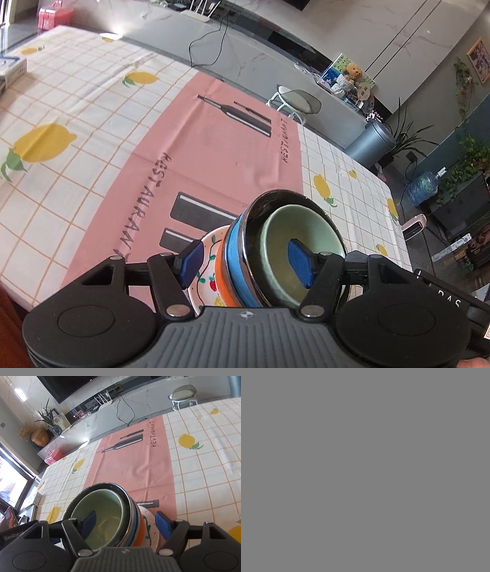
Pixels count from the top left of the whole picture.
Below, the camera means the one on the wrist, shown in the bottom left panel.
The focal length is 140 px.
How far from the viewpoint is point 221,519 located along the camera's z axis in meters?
0.180

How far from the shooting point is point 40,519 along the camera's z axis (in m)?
0.488

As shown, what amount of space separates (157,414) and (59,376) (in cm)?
134.2

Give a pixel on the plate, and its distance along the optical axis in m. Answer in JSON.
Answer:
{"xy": [151, 522], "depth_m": 0.236}

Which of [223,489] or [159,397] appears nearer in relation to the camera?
[223,489]

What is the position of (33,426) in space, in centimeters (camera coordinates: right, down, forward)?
(-160.0, -89.1, 204.1)

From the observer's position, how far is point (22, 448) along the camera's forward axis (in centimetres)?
211.5

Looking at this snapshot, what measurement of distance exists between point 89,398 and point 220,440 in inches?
70.68

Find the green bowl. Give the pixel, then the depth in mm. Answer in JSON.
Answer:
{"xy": [108, 507], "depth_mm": 192}

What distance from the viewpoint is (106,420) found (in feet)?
5.306

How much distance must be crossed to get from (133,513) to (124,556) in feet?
0.376

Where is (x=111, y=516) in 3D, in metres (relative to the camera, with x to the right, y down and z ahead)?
(-0.014, 0.061, 0.190)

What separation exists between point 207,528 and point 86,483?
42.3 centimetres

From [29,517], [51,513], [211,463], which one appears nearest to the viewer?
[211,463]

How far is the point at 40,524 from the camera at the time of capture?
0.074 metres

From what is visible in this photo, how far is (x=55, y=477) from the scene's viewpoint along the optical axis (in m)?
0.649

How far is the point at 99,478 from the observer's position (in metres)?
0.438

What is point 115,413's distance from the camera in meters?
1.517

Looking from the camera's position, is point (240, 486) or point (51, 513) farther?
point (51, 513)
